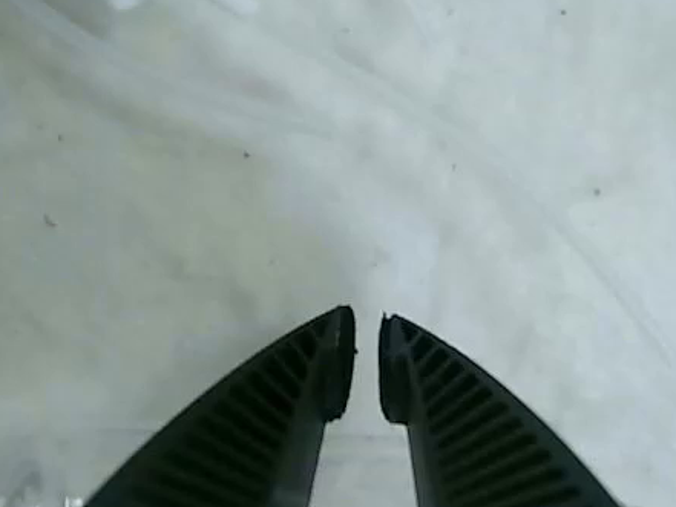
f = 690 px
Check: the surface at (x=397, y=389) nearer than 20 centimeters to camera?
Yes.

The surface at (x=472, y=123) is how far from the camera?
~15.4 centimeters.

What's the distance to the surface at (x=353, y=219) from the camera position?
~15.2 centimeters.

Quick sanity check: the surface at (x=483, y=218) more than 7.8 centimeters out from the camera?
Yes.

